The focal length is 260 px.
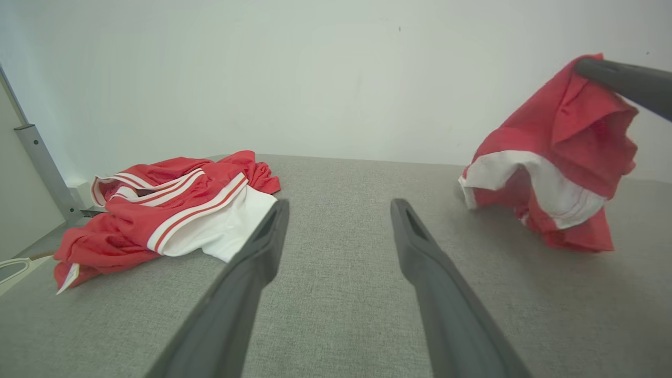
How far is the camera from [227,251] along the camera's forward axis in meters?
0.252

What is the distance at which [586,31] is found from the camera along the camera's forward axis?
501 mm

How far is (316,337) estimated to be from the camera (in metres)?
0.201

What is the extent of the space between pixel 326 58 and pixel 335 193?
1.248 ft

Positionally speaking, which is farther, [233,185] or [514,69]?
[514,69]

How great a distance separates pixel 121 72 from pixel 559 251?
0.968 meters

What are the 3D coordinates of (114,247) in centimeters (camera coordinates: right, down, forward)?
(-22.0, 4.6, 24.3)

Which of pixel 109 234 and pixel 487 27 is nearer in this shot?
pixel 109 234

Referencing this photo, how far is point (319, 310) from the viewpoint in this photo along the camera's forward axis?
0.219 metres

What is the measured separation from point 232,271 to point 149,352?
19.7 centimetres

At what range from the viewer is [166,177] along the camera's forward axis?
362 mm

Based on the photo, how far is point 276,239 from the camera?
8.8 cm

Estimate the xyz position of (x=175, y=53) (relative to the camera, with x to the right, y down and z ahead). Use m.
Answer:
(-0.398, -0.359, 0.604)

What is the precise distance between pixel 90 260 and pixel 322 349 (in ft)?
0.742

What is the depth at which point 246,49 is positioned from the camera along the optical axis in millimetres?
586

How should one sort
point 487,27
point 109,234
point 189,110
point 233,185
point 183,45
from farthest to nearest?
point 189,110 → point 183,45 → point 487,27 → point 233,185 → point 109,234

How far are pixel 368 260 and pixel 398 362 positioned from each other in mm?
95

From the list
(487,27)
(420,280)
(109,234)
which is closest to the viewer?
(420,280)

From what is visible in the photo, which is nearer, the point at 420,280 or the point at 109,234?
the point at 420,280

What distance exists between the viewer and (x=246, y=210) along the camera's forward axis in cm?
31.8

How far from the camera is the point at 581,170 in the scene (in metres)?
0.199

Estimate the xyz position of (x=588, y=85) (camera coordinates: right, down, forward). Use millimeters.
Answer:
(180, -83, 174)
